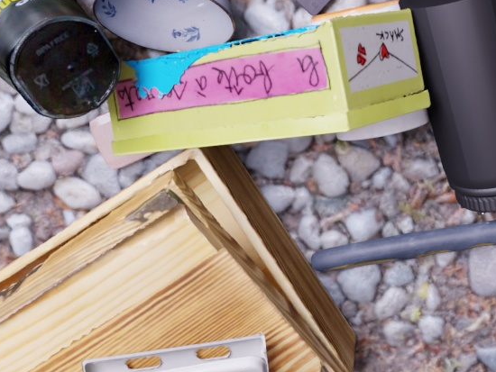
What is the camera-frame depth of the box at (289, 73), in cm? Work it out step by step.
Edges: (112, 124), (419, 58)
True size parallel to the image plane ≈ 23.6 cm
Size in pixels = √((419 - 112)² + (124 - 58)²) = 314 px
Focal length ≈ 830 px
Distance = focal length · true size / size in pixels = 830 · 23.6 / 314 = 62.4 cm
